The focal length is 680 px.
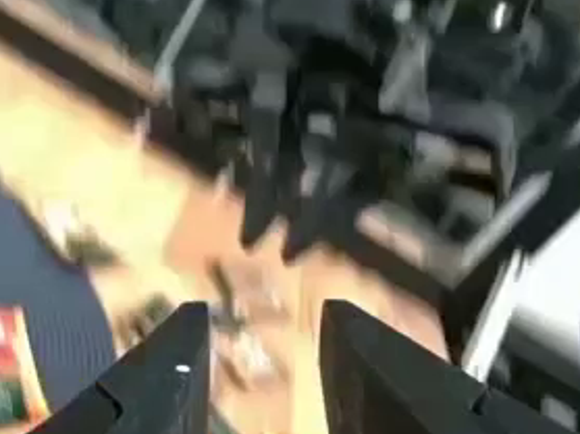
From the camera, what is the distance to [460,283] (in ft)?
2.651

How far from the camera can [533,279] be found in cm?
79.9

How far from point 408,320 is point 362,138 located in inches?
17.84

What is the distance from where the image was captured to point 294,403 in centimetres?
52.0

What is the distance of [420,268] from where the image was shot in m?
0.831

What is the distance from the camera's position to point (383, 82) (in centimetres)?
35.0

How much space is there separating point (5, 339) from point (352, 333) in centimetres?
35.0

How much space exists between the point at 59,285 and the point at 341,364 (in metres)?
0.405

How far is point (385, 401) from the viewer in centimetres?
7.8

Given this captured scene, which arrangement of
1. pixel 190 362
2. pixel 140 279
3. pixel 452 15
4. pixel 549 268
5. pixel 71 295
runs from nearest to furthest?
1. pixel 190 362
2. pixel 452 15
3. pixel 71 295
4. pixel 140 279
5. pixel 549 268

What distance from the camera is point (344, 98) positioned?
1.166 ft

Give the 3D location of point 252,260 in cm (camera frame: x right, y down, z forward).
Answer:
(-3.8, 4.2, 65.8)

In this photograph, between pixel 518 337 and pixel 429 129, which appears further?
pixel 518 337

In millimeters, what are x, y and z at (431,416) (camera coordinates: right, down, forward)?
(14, 20, 71)

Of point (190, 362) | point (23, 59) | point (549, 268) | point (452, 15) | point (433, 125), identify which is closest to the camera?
point (190, 362)

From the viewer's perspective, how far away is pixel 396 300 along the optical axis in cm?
78.9

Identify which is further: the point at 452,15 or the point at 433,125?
the point at 452,15

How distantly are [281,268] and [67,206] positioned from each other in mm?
232

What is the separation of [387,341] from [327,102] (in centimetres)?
28.4

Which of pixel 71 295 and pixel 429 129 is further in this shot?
pixel 71 295

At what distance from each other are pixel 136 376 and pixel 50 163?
54.7cm

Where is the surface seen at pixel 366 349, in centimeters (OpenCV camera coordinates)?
(0.9, 1.7, 8.8)

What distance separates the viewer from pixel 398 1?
34.7 centimetres
